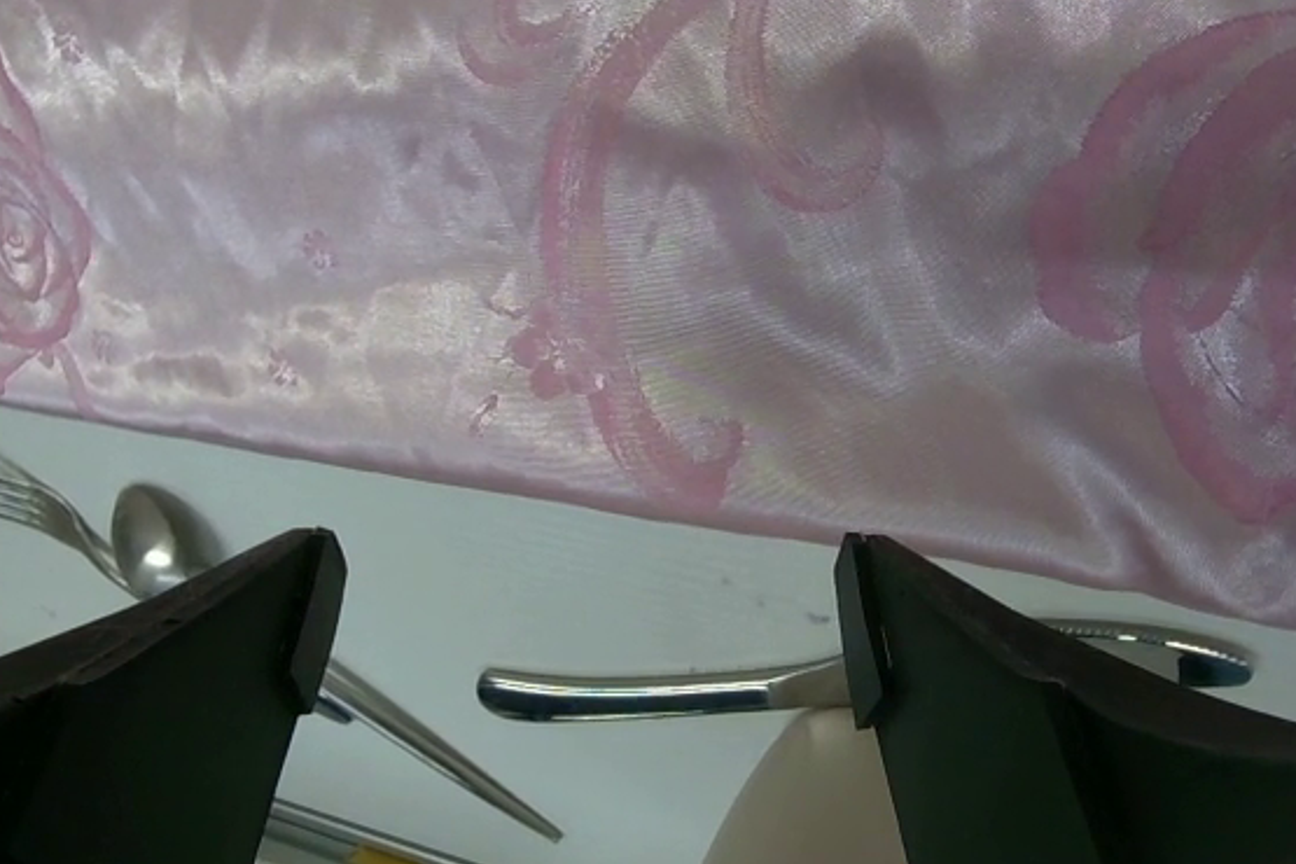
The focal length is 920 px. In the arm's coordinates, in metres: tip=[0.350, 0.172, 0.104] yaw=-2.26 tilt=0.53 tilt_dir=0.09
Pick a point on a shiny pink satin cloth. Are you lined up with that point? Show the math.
Shiny pink satin cloth: at (811, 208)
Spot straight below the gripper: (731, 361)
Error right in the image ≈ 0.016 m
Error up in the image ≈ 0.038 m
Image right, in the arm's axes = (cos(yaw), sin(yaw)) = (cos(-2.26), sin(-2.26)) = (-0.636, -0.772)
Image up, in the arm's axes = (-sin(yaw), cos(yaw)) = (0.772, -0.636)
Move = error right * image right + error up * image up = 0.016 * (-0.636, -0.772) + 0.038 * (0.772, -0.636) = (0.019, -0.037) m
Target = tip + move = (0.350, 0.172) + (0.019, -0.037) = (0.369, 0.135) m
Distance to move = sqrt(0.019^2 + (-0.037)^2) = 0.042 m
Lined up (within 0.02 m)? 0.042 >= 0.02, so no
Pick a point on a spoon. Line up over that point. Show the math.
Spoon: at (162, 545)
Spot straight below the gripper: (731, 361)
Error right in the image ≈ -0.210 m
Error up in the image ≈ -0.108 m
Image right, in the arm's axes = (cos(yaw), sin(yaw)) = (cos(-2.26), sin(-2.26)) = (-0.636, -0.772)
Image up, in the arm's axes = (-sin(yaw), cos(yaw)) = (0.772, -0.636)
Move = error right * image right + error up * image up = -0.210 * (-0.636, -0.772) + (-0.108) * (0.772, -0.636) = (0.050, 0.231) m
Target = tip + move = (0.350, 0.172) + (0.050, 0.231) = (0.400, 0.403) m
Distance to move = sqrt(0.050^2 + 0.231^2) = 0.236 m
Lined up to begin with (within 0.02 m)? 0.236 >= 0.02, so no
